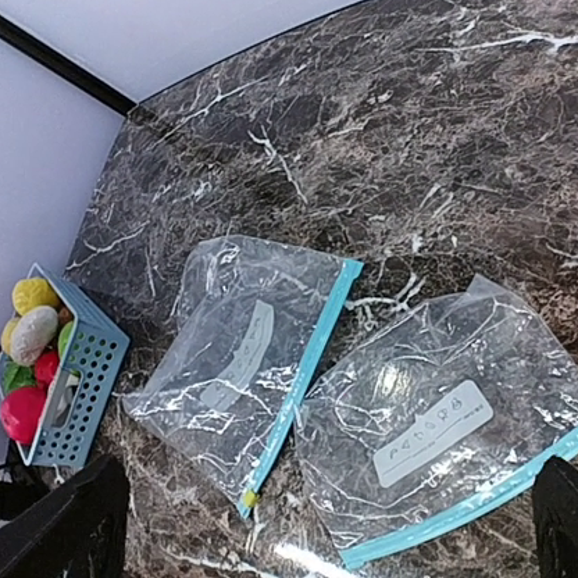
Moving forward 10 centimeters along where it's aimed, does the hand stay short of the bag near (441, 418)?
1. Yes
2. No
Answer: 1
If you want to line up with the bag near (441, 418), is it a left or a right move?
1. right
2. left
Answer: 1
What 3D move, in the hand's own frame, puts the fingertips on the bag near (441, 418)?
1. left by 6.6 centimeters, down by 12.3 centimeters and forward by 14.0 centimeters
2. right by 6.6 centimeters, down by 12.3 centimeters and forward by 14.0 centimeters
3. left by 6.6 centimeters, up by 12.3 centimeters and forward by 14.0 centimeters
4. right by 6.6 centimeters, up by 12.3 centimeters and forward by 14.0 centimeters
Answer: 2
